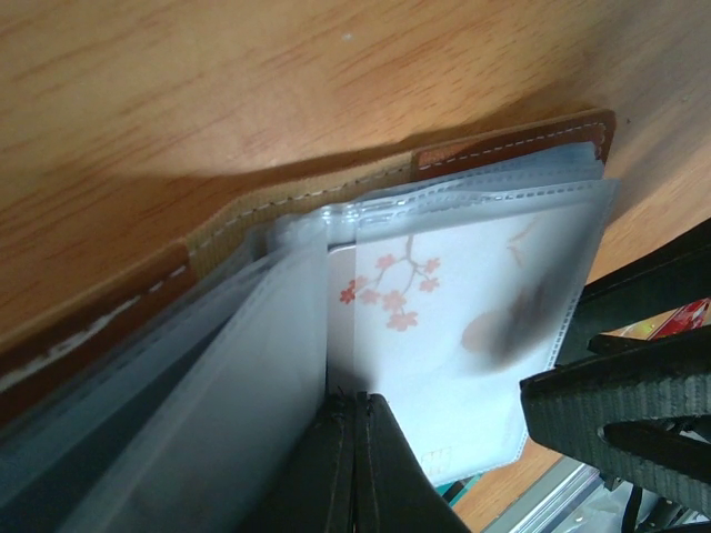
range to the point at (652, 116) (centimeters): 11
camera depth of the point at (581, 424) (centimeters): 9
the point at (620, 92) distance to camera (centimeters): 10
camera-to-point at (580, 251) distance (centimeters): 9
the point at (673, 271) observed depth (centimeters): 10
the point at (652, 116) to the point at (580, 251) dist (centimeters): 5
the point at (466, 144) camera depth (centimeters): 8
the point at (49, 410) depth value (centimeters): 6
